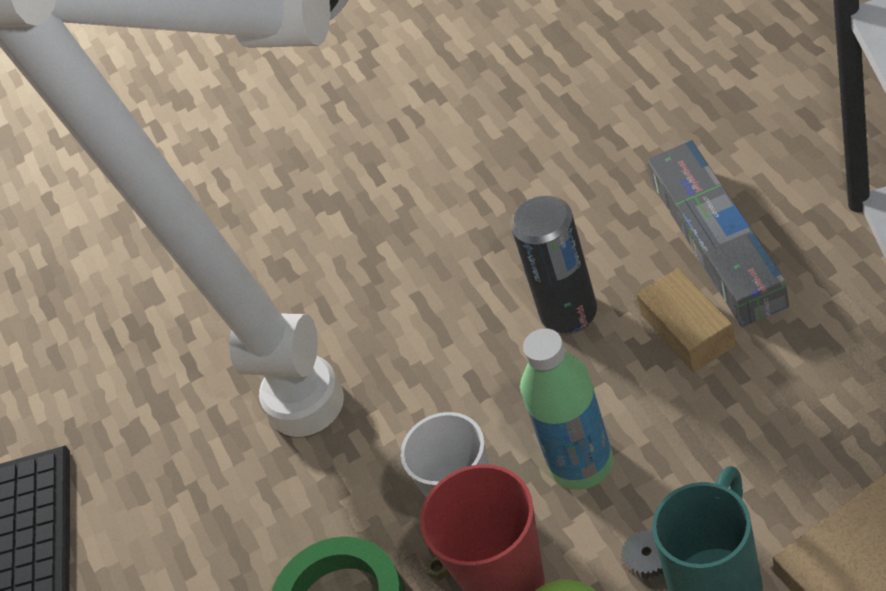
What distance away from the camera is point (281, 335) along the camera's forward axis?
133.1 cm

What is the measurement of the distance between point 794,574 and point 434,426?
30.6 cm

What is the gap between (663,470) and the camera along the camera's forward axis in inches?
51.25

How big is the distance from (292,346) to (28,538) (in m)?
0.30

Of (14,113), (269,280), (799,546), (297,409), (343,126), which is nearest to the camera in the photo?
(799,546)

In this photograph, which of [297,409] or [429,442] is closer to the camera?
[429,442]

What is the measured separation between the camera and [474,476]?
1.22m

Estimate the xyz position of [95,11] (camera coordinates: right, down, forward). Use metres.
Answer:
(-0.224, -0.183, 1.018)

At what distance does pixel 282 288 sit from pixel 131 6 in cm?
52.7

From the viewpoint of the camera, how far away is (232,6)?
112.3 cm

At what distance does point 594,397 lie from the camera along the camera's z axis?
1251mm

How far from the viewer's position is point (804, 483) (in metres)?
1.26

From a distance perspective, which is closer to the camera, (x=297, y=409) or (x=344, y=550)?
(x=344, y=550)

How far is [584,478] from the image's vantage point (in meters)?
1.30

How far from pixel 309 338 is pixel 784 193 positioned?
45.7cm

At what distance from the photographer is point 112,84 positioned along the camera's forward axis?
1794 millimetres

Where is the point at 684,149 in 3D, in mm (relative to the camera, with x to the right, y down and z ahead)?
(224, -136, 1466)
